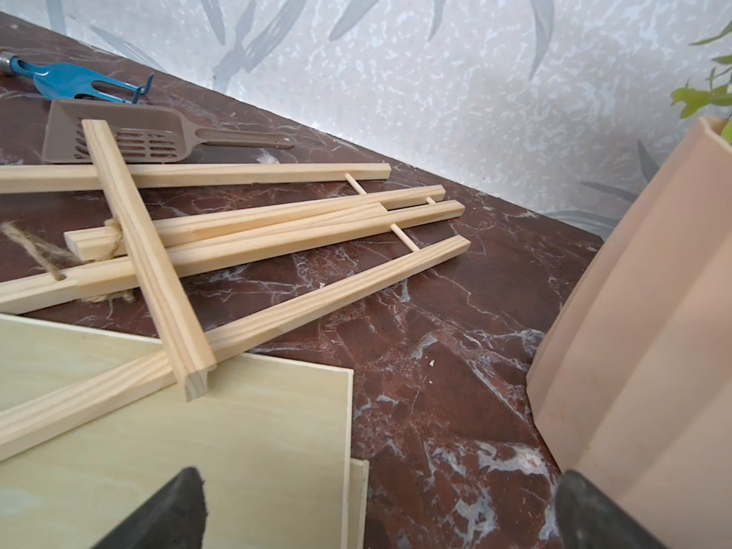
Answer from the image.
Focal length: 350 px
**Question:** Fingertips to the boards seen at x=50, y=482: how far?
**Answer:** About 15.1 cm

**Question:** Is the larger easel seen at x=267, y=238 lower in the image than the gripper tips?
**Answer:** No

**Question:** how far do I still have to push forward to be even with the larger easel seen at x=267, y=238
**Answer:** About 18.9 cm

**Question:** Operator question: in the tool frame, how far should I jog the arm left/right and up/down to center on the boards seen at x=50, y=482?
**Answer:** Left 13.9 cm and down 4.9 cm

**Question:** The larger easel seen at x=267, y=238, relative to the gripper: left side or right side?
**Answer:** Left

